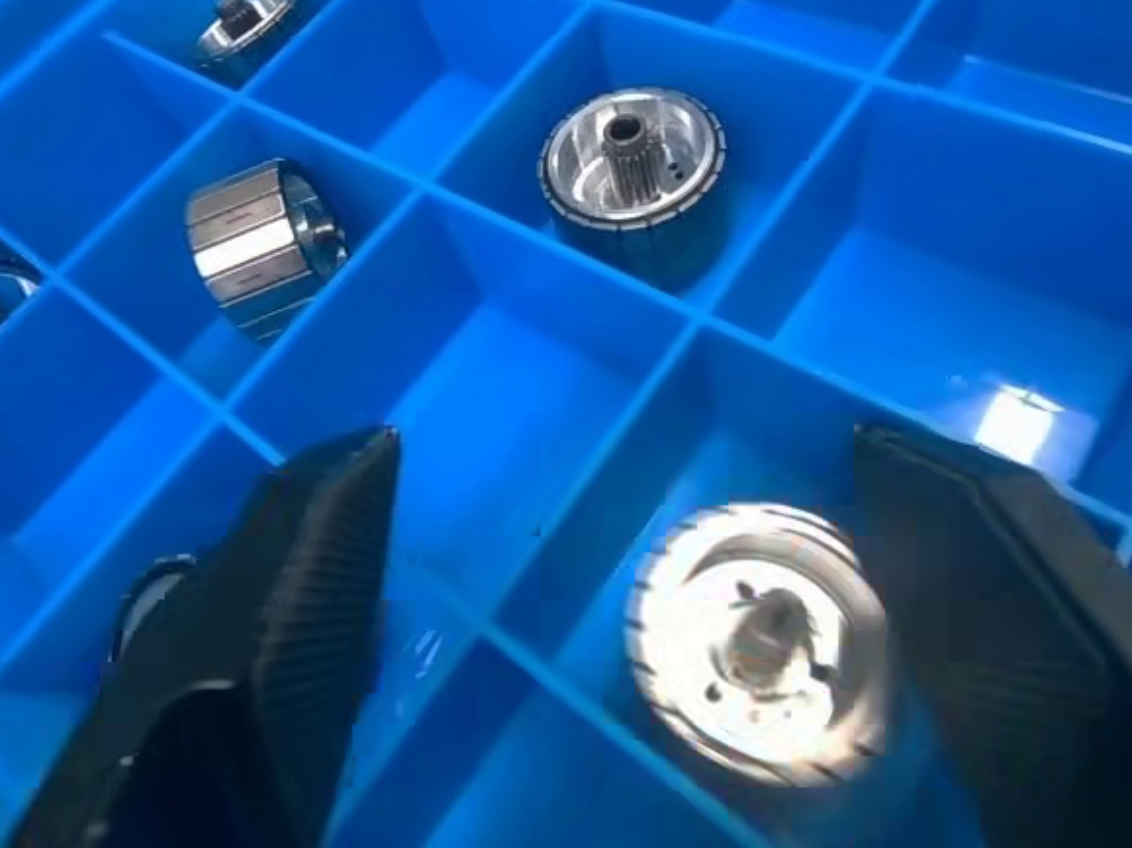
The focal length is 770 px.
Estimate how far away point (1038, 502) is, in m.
0.071
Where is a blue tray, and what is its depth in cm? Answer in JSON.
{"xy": [98, 437], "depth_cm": 16.2}
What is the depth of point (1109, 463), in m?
0.109
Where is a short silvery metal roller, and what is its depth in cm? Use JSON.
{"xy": [263, 234], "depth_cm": 14.9}
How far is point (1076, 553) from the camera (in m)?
0.065
